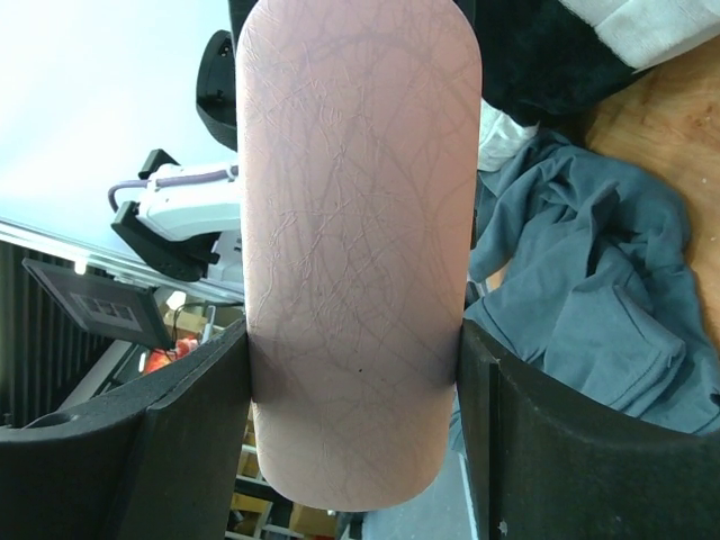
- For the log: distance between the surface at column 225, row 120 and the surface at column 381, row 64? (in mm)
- About 235 millimetres, straight-line.
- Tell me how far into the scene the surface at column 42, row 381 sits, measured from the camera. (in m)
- Roughly 4.375 metres.
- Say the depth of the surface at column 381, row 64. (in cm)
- I'd say 9.9 centimetres.
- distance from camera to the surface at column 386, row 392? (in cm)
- The camera is 12.0 centimetres from the surface at column 386, row 392.
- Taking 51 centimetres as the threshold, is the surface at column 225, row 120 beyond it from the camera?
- No
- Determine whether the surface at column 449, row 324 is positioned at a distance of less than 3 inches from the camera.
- No
